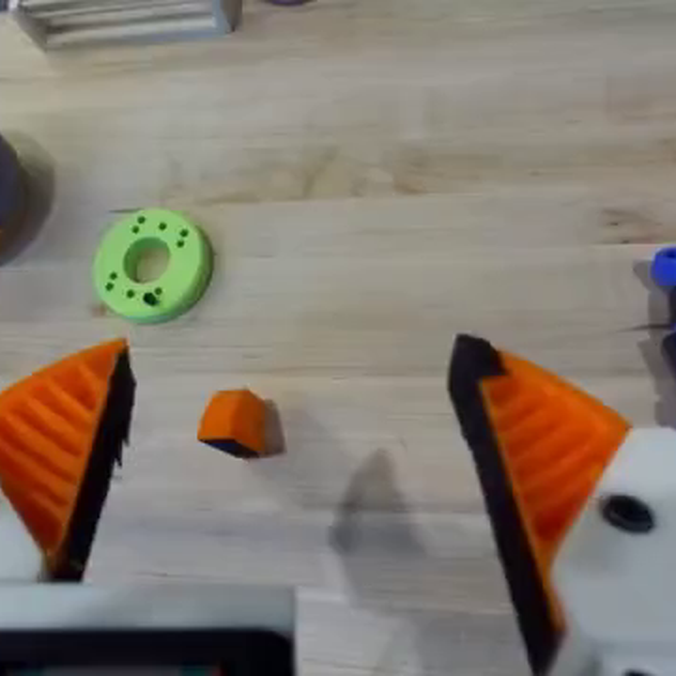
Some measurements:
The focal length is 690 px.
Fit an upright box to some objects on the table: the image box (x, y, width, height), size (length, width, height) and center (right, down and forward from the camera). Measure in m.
1. orange block: [197, 389, 73, 71]; [0.038, 0.026, 0.088]; [-0.060, 0.054, 0.431] m

